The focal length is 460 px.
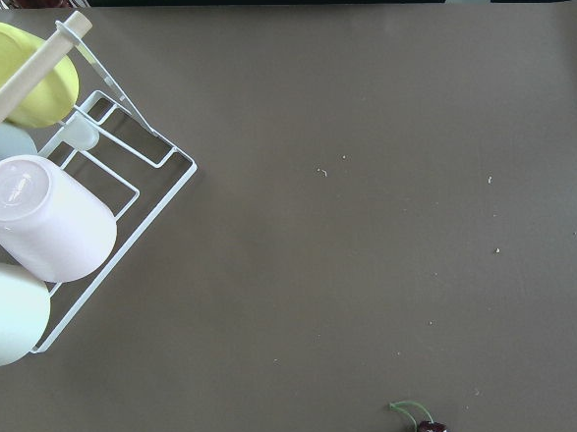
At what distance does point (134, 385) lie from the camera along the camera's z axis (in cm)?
41.4

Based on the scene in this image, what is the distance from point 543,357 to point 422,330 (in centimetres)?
11.3

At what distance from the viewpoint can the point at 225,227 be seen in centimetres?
44.4

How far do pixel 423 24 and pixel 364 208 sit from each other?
8.56 inches

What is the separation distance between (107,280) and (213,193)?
12.9cm

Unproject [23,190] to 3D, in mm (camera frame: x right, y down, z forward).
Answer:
(-167, -16, 287)

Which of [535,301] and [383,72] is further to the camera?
[383,72]

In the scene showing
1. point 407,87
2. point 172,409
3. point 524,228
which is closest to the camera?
point 172,409

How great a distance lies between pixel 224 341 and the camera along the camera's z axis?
42.2cm

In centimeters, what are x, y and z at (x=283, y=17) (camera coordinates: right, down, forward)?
(-0.5, -21.6, 49.3)

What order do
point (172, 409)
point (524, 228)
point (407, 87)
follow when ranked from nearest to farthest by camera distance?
1. point (172, 409)
2. point (524, 228)
3. point (407, 87)

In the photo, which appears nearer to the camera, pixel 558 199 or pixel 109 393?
pixel 109 393

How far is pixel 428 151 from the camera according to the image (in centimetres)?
46.2

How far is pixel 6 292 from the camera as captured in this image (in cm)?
30.9

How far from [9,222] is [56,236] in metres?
0.03

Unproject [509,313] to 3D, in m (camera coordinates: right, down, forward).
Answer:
(0.207, 0.092, 0.429)

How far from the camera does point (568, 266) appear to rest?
0.44 metres

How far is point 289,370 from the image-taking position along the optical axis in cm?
41.7

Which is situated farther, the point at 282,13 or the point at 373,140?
the point at 282,13

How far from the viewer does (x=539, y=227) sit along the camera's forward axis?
44.6cm

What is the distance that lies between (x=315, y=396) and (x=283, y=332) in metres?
0.06

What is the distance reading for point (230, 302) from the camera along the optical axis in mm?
429

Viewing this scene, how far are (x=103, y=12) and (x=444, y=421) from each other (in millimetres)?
536
